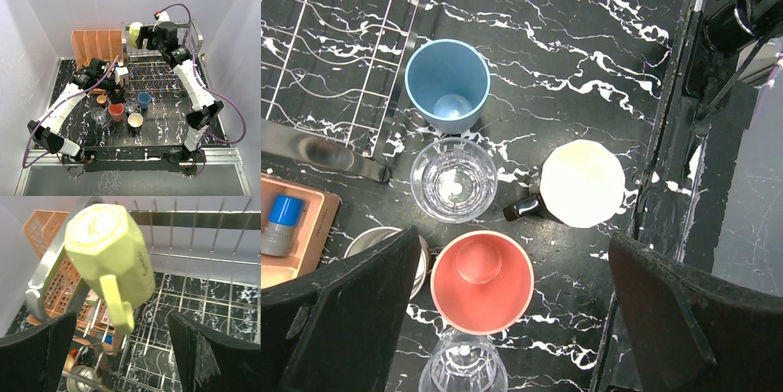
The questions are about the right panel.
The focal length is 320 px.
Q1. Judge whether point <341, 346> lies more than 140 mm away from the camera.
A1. No

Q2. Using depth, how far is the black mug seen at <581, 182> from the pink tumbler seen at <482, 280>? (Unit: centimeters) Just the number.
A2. 18.0

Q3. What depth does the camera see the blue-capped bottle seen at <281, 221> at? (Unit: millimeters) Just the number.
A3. 340

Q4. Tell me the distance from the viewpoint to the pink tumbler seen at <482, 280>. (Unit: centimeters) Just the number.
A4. 39.4

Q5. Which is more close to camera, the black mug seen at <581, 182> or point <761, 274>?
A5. black mug seen at <581, 182>

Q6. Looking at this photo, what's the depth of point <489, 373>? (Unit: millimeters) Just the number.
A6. 370

